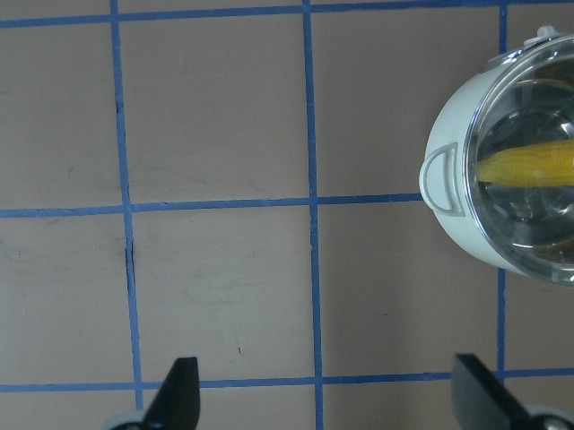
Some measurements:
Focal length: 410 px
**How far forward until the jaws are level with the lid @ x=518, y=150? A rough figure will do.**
I'd say 29 centimeters.

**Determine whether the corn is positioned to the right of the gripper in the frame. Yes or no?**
Yes.

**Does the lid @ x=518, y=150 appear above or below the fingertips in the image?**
In the image, the lid @ x=518, y=150 is above the fingertips.

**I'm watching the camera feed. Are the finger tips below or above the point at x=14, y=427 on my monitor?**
In the photo, the finger tips are above the point at x=14, y=427.

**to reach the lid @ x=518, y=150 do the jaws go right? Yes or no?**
Yes.

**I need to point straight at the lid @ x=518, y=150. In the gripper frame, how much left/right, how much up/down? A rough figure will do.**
It's 23 centimeters to the right and 10 centimeters up.

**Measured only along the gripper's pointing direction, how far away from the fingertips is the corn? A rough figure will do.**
About 28 centimeters.

